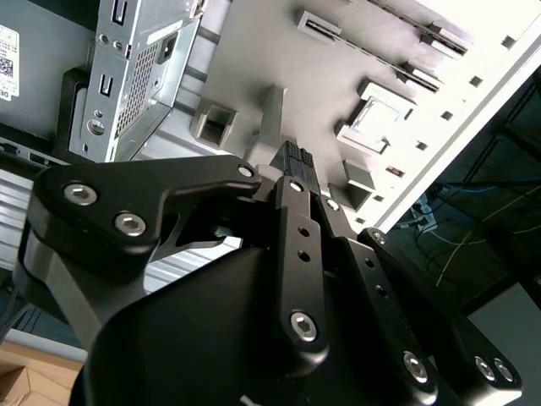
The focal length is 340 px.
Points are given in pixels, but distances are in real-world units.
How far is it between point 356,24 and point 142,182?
0.29 m

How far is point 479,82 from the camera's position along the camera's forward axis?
1.091ft

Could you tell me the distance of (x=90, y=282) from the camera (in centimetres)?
7.0

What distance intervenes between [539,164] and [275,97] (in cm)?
138.3

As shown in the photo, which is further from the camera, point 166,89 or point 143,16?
point 166,89

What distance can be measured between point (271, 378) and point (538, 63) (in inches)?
15.70

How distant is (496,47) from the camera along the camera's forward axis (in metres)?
0.31

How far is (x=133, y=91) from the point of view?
25.0 cm

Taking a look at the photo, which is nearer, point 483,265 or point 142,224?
point 142,224

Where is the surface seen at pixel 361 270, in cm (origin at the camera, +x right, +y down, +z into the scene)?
(2.6, 1.9, 9.3)

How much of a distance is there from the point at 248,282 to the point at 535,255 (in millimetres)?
1933

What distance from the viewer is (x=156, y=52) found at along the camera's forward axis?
0.27 m

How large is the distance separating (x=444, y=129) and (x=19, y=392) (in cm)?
115.2

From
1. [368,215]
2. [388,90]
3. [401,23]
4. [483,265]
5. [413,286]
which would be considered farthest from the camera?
[483,265]

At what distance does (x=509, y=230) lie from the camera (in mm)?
1465

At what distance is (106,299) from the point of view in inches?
2.70

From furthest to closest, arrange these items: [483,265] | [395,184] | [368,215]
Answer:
[483,265]
[368,215]
[395,184]

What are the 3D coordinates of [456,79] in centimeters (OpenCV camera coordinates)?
(18.7, -12.2, 33.0)

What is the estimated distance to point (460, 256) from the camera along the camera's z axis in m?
1.55

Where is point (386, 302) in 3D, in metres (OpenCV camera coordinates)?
(0.030, 0.026, 0.085)

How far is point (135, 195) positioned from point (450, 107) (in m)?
0.36

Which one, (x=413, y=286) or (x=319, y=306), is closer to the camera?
(x=319, y=306)

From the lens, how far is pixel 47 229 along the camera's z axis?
70 mm
